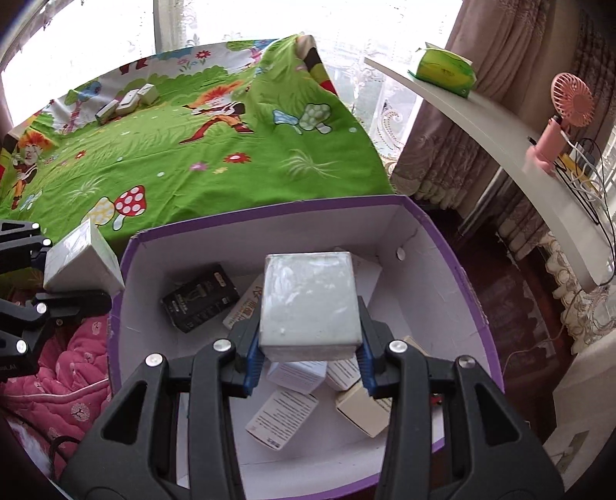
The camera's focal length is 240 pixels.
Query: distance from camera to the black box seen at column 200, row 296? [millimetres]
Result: 231 millimetres
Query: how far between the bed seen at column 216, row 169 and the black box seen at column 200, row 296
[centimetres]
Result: 15.0 centimetres
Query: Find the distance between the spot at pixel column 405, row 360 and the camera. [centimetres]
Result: 6.9 centimetres
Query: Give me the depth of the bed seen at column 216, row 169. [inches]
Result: 10.3 inches
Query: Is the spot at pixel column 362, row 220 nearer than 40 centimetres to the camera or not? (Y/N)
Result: Y
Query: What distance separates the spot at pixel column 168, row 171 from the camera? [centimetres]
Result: 26.1 centimetres
